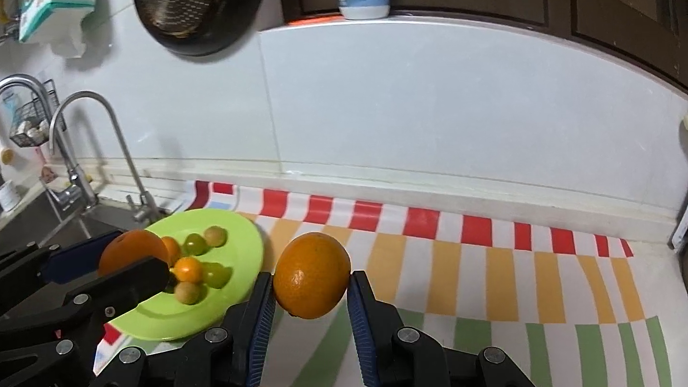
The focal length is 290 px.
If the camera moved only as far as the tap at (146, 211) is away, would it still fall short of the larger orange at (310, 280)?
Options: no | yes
no

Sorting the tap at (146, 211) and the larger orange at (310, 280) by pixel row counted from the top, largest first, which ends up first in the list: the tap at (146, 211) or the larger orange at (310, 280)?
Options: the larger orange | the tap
the larger orange

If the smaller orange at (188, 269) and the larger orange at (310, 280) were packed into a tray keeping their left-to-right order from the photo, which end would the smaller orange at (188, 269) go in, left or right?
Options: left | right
left

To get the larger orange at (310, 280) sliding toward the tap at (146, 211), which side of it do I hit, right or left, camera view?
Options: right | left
right

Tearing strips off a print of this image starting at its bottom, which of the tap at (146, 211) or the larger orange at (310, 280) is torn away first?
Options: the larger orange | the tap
the larger orange

